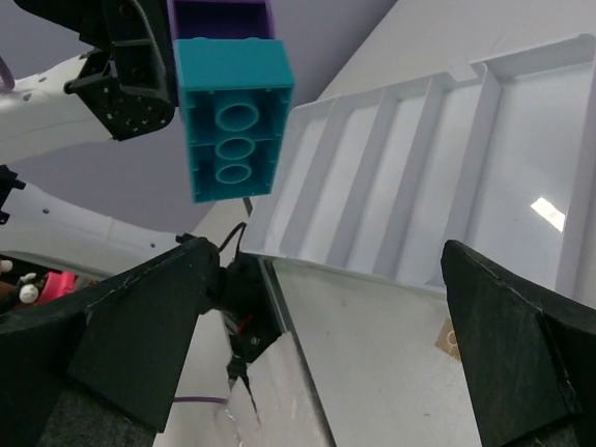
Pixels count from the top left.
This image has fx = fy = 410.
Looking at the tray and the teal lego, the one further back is the tray.
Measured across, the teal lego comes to 3.1 centimeters.
